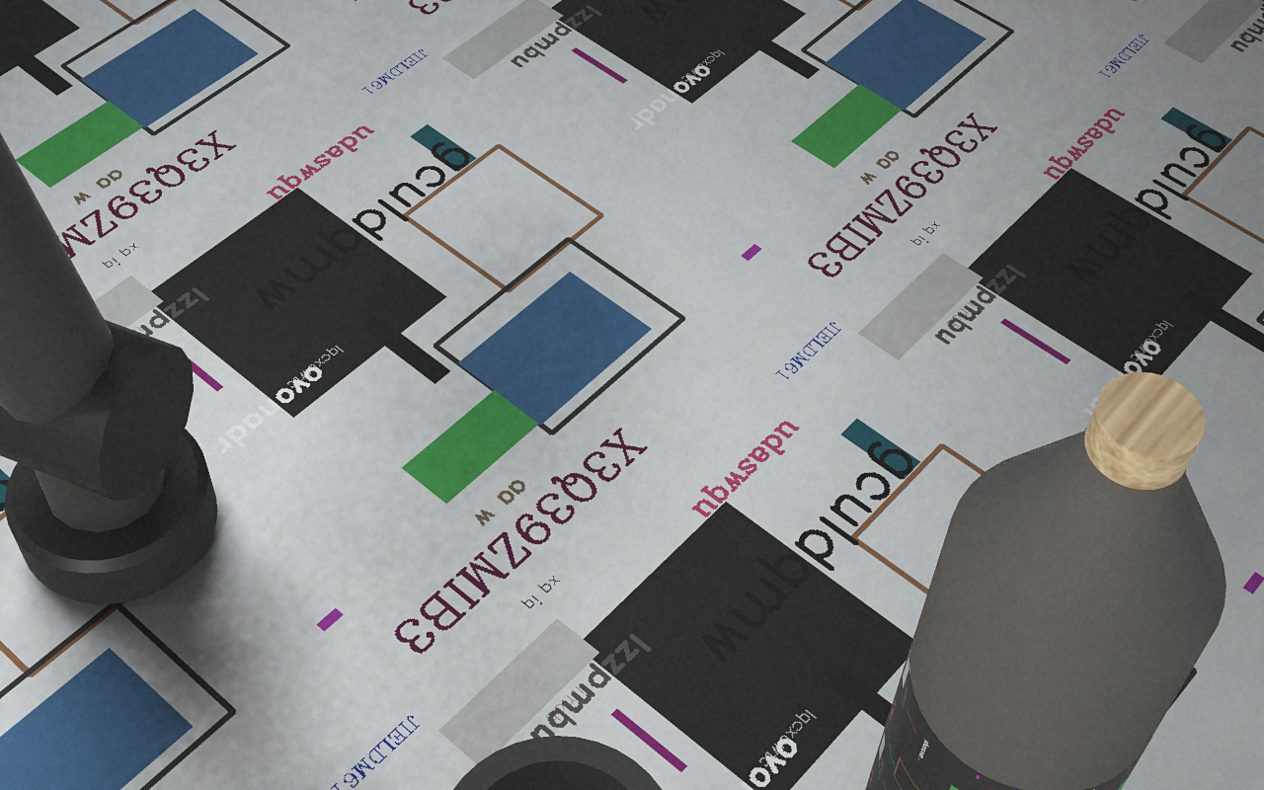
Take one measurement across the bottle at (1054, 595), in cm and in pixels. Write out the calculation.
Actual size ≈ 8.5 cm
Edge pixels: (938, 558), (1206, 644)
Size in pixels = √((1206 − 938)² + (644 − 558)²) = 281 px
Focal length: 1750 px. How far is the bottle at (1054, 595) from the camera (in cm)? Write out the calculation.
Distance from the camera = focal length × actual size / size in pixels = 1750 × 8.5 / 281 = 52.9 cm
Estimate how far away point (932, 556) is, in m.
0.830
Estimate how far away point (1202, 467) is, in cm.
86.5
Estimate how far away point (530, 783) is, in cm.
72.2
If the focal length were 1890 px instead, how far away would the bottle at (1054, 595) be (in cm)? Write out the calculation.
Distance from the camera = focal length × actual size / size in pixels = 1890 × 8.5 / 281 = 57.2 cm
